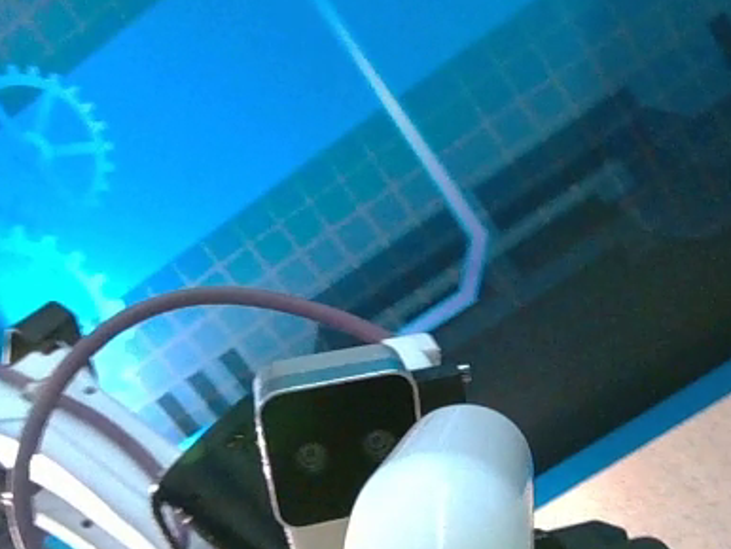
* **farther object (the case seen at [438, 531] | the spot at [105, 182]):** spot at [105, 182]
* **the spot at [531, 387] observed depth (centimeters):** 77.1
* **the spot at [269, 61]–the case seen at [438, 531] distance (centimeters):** 68.7
